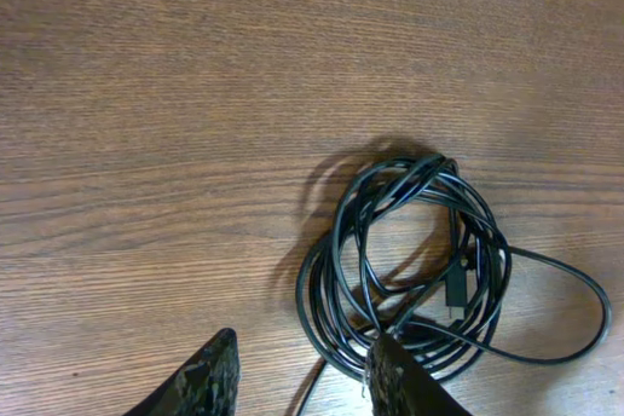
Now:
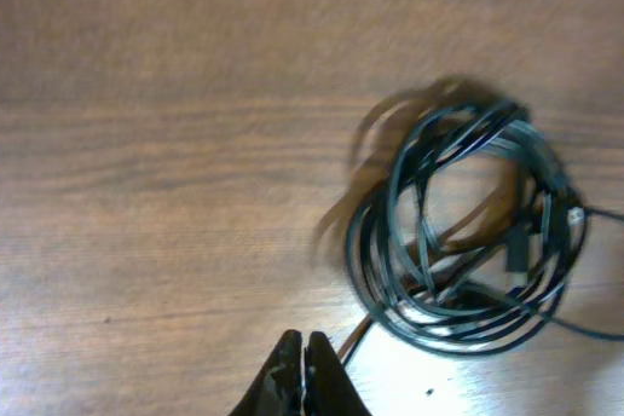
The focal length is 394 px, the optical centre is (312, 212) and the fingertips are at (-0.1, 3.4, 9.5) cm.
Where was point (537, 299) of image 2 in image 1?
[475, 329]
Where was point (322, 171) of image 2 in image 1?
[273, 224]
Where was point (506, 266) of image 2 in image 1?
[445, 301]
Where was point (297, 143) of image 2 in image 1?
[249, 200]
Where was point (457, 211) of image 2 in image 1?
[400, 252]
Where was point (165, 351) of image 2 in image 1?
[130, 401]
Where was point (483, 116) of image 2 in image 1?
[412, 171]
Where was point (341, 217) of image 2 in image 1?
[293, 264]
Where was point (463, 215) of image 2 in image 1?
[406, 256]
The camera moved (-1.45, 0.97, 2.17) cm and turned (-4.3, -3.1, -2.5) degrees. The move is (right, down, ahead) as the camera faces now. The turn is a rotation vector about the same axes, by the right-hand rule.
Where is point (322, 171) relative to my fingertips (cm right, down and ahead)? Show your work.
Same point in image 1: (273, 224)
Lens distortion: small
Corrected for the turn = (273, 224) rotated by (4.3, 3.1, 2.5) degrees = (295, 193)
Shift in x = 295 - 322 = -27 px
Pixels from centre = 295 - 312 = -17 px
Depth = (focal length × move right - pixels from centre × move ahead) / shift = (394 × (-1.45) - (-17) × 2.17) / (-27) = (-571.3 - (-36.89)) / (-27) = -534.41 / (-27) = 19.8 cm
Right of the camera = (x - centre x) × depth / focal length = (322 - 312) × 19.8 / 394 = 0.5 cm
Down from the camera = (y - centre y) × depth / focal length = (171 - 212) × 19.8 / 394 = -2.1 cm
From the fingertips = (right, down, depth) - fingertips = (0.5, -2.1, 19.8) - (-0.1, 3.4, 9.5) = (0.6, -5.5, 10.3) cm
Between the fingers? no
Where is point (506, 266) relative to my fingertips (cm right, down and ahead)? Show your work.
Same point in image 1: (445, 301)
Lens distortion: small
Corrected for the turn = (445, 301) rotated by (4.3, 3.1, 2.5) degrees = (464, 278)
Shift in x = 464 - 506 = -42 px
Pixels from centre = 464 - 312 = 152 px
Depth = (focal length × move right - pixels from centre × move ahead) / shift = (394 × (-1.45) - 152 × 2.17) / (-42) = (-571.3 - 329.84) / (-42) = -901.14 / (-42) = 21.5 cm
Right of the camera = (x - centre x) × depth / focal length = (506 - 312) × 21.5 / 394 = 10.6 cm
Down from the camera = (y - centre y) × depth / focal length = (266 - 212) × 21.5 / 394 = 2.9 cm
From the fingertips = (right, down, depth) - fingertips = (10.6, 2.9, 21.5) - (-0.1, 3.4, 9.5) = (10.7, -0.5, 12.0) cm
Between the fingers? no
